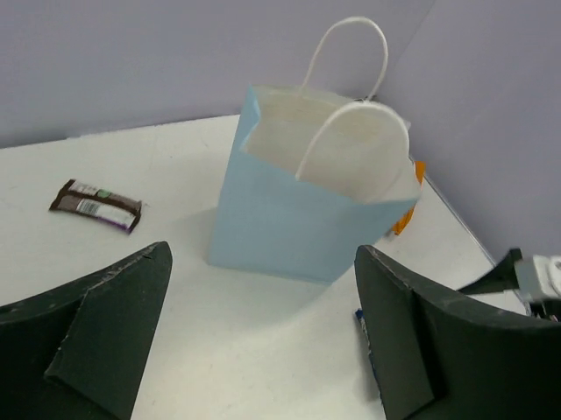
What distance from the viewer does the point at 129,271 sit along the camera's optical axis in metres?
0.109

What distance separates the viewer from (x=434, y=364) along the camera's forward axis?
76mm

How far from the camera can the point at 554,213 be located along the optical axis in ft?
2.024

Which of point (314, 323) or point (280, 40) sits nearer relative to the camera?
point (314, 323)

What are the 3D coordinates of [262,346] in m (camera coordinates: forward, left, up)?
(0.496, 0.016, -0.192)

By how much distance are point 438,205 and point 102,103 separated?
0.691 m

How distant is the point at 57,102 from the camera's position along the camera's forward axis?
547 millimetres

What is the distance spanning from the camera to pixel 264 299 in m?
0.533

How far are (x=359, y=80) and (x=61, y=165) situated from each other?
2.187 feet

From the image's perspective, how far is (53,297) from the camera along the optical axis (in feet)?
0.284

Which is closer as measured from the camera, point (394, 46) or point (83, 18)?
point (83, 18)

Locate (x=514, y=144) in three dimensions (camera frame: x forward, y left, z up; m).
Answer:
(0.647, -0.457, 0.131)

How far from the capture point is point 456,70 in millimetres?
708

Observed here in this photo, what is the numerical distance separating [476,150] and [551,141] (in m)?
0.133

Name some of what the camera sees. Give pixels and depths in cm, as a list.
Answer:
- dark brown bar [97, 206]: 52.3 cm

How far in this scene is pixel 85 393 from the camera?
85 mm

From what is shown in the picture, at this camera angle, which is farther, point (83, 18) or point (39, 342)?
point (83, 18)

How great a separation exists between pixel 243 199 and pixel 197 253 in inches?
7.68
